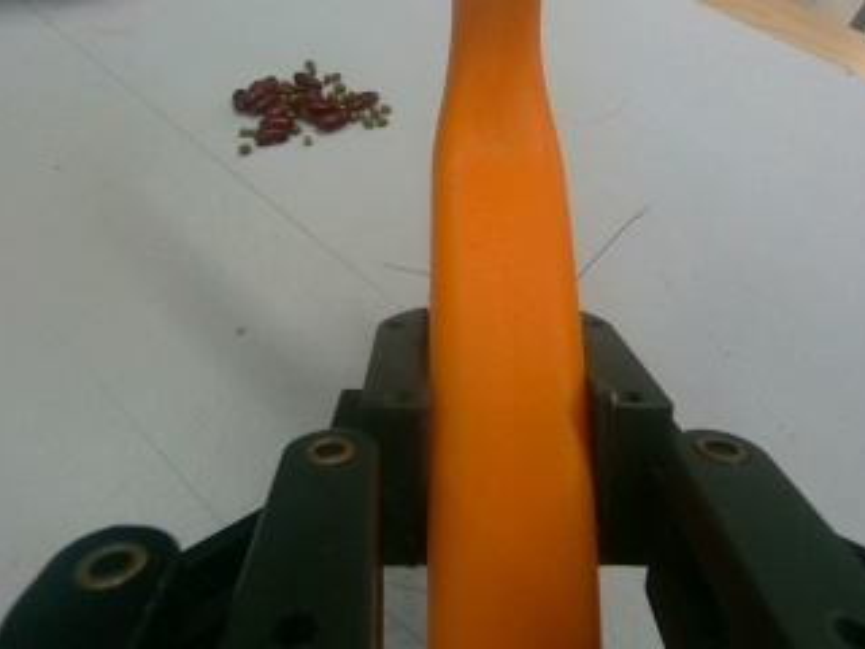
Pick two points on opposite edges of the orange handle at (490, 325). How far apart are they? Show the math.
True span ≈ 2.2 cm
Opposite edges: (434, 327), (580, 322)
Span in pixels = √((580 − 434)² + (327 − 322)²) = 146 px
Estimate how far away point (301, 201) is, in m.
0.24
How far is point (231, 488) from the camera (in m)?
0.18
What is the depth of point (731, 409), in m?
0.21
